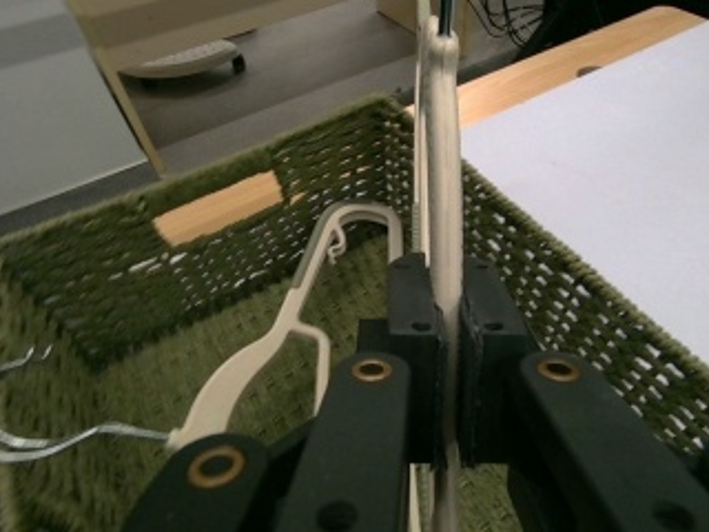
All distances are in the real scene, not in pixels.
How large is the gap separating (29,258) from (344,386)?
28.1cm

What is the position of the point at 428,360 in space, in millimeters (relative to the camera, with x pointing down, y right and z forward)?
(16, 12, 79)

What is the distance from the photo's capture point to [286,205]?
34.8 centimetres

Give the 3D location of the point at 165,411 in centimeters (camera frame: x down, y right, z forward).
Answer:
(9.5, -12.3, 32.2)

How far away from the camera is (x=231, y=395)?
244mm

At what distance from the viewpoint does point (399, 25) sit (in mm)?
2002

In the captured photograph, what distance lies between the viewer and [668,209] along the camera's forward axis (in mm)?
399

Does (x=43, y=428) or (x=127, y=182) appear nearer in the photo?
(x=43, y=428)

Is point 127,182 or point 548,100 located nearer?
point 548,100

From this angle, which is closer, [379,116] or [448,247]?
[448,247]

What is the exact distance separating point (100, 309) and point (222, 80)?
1690 mm

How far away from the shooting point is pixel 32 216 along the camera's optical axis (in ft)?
4.371

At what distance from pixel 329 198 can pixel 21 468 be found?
24.2 cm

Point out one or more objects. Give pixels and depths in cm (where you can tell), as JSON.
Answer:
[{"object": "cream hanger", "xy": [442, 167]}, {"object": "basket", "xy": [118, 256], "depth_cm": 30.7}]

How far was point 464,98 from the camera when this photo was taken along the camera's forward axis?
57.2 centimetres

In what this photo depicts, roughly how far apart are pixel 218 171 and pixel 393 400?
0.266 metres

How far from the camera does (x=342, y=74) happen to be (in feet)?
5.856

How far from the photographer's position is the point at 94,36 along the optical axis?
47.11 inches
